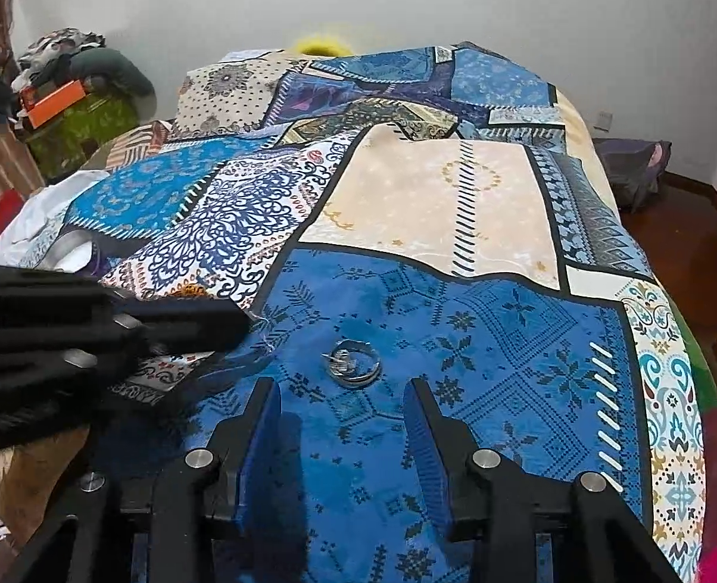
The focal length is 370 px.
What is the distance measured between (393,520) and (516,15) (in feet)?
5.197

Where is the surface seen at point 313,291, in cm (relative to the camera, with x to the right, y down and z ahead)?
(-2.3, 0.0, 18.9)

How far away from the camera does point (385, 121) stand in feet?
1.544

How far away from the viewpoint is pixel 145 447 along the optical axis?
108mm

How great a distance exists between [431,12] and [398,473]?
1.523m

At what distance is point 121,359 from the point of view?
8.7cm

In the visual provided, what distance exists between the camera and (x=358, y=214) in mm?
253

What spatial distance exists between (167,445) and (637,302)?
0.259 metres

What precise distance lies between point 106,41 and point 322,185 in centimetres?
193.4

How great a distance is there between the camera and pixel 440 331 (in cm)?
17.0

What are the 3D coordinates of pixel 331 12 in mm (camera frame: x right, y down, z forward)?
(-88, -1106, 1146)

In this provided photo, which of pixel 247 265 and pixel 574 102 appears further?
pixel 574 102

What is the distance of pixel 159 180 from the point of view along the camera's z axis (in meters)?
0.382

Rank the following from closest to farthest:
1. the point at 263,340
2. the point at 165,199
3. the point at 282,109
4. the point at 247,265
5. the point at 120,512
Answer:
the point at 120,512, the point at 263,340, the point at 247,265, the point at 165,199, the point at 282,109

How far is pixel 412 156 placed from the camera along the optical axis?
0.328m

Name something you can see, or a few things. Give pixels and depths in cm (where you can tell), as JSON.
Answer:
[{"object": "silver bracelet", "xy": [354, 362]}, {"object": "bedspread", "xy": [497, 321], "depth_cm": 17.5}]

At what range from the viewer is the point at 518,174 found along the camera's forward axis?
11.77 inches

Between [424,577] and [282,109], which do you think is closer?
[424,577]
